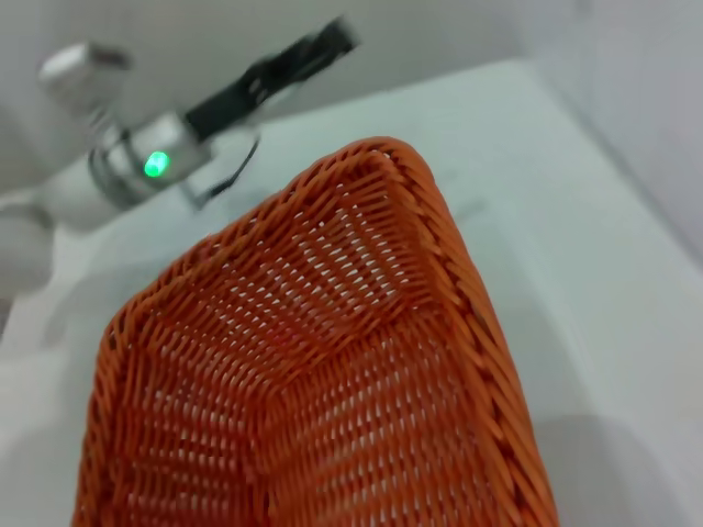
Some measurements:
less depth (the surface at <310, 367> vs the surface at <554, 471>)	the surface at <554, 471>
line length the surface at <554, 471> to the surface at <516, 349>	4.0 inches
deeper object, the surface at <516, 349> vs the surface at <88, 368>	the surface at <88, 368>
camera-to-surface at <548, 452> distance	16.8 inches
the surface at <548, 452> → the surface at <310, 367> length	7.4 inches
